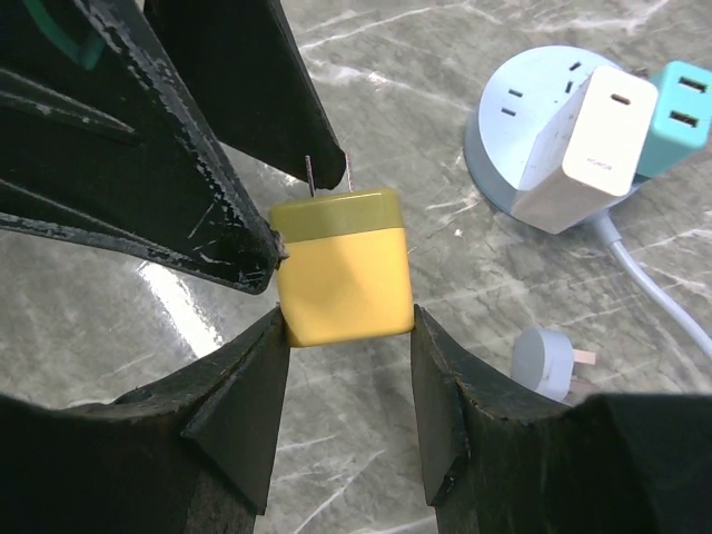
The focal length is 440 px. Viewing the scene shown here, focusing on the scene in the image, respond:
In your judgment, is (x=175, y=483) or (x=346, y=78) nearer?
(x=175, y=483)

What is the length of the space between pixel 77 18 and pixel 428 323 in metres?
0.102

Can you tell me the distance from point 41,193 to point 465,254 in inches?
8.13

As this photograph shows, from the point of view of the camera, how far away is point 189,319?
0.237 meters

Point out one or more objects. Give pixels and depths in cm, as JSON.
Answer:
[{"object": "teal plug", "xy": [681, 106], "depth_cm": 19.1}, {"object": "yellow two-prong plug", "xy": [343, 268], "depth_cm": 13.0}, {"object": "round light-blue power strip", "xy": [523, 106], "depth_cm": 23.9}, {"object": "white adapter", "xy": [590, 138], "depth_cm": 17.5}]

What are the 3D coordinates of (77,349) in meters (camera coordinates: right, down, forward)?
(-0.154, 0.046, 0.232)

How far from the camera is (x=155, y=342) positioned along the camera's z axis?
23.4 cm

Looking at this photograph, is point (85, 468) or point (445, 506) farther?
point (445, 506)

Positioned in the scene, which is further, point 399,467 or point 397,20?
point 397,20

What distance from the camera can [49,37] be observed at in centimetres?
6.8

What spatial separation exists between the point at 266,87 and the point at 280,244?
71 mm

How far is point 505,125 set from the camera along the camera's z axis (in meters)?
0.236

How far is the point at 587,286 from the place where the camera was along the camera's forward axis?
24.9 cm

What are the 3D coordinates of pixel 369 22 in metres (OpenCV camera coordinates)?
(0.003, -0.156, 0.280)

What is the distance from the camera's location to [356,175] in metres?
0.258

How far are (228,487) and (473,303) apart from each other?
18.3 centimetres

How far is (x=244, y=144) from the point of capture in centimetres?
15.0

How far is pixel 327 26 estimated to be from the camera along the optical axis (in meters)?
0.279
